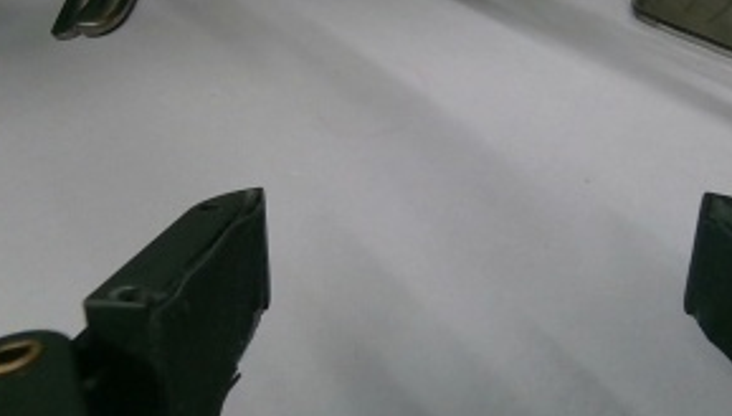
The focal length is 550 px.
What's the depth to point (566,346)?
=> The z-distance from the camera to point (566,346) is 12.5 cm.
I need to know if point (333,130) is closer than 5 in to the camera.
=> no
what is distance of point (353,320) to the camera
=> The estimated depth of point (353,320) from the camera is 14.0 cm.
